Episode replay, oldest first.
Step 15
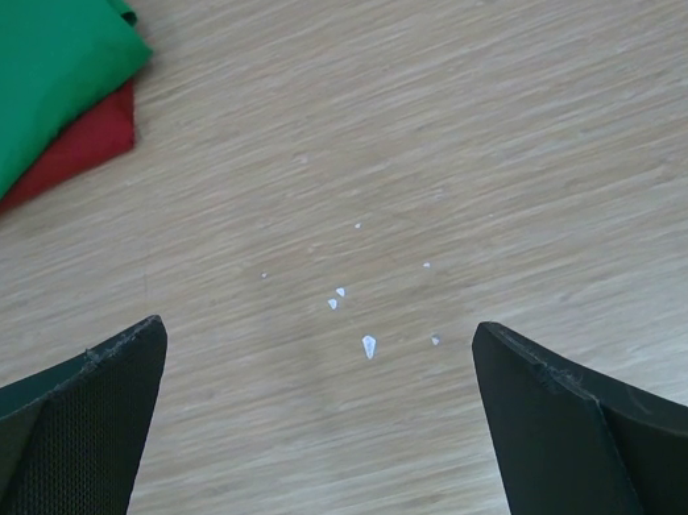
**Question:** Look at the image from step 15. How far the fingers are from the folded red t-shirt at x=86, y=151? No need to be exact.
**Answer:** 37 cm

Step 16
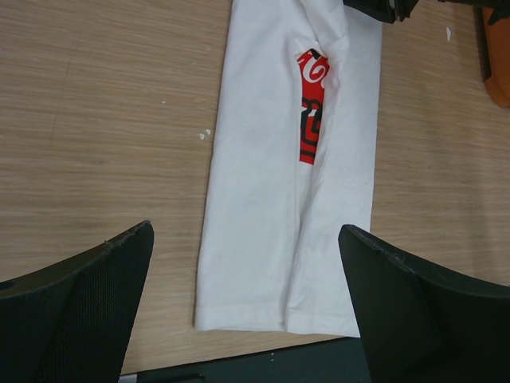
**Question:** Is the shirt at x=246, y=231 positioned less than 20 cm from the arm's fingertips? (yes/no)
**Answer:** no

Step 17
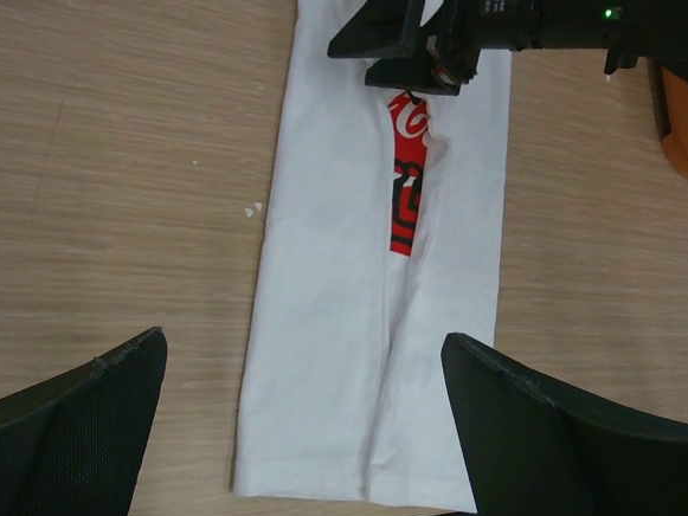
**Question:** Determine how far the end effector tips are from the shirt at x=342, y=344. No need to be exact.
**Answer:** 26 cm

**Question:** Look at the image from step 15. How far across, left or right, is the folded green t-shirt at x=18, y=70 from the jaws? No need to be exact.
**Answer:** left by 26 cm

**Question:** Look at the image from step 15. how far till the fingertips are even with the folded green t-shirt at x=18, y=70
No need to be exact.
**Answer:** 32 cm

